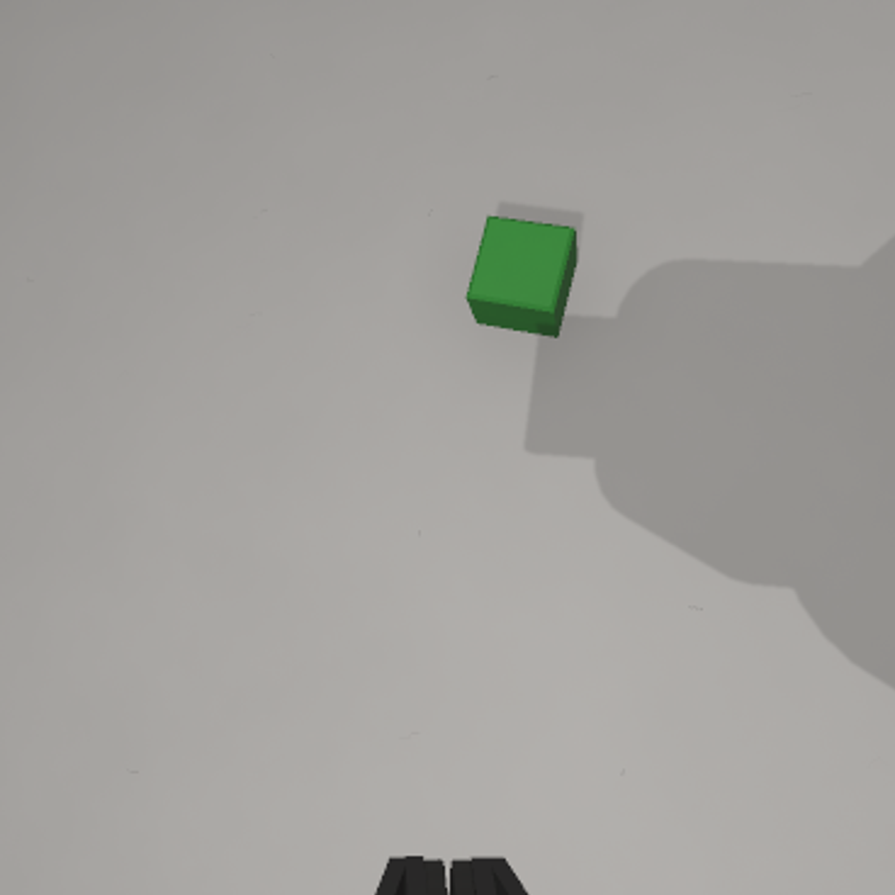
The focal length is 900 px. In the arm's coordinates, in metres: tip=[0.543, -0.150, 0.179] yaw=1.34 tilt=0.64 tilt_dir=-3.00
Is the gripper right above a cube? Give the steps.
Cube: pixel (524, 276)
Spot straight below the gripper: (558, 704)
Offset right in the image ~ -0.004 m
Offset up in the image ~ 0.160 m
Image right, in the arm's axes = (cos(yaw), sin(yaw)) = (cos(1.34), sin(1.34)) = (0.229, 0.973)
Image up, in the arm's axes = (-sin(yaw), cos(yaw)) = (-0.973, 0.229)
Move = offset right * image right + offset up * image up = -0.004 * (0.229, 0.973) + 0.160 * (-0.973, 0.229) = (-0.157, 0.033) m
Goal = tip + move = (0.543, -0.150) + (-0.157, 0.033) = (0.386, -0.117) m
Length of the move = sqrt((-0.157)**2 + 0.033**2) = 0.160 m
Lined up (within 0.02 m)? 0.160 >= 0.02, so no
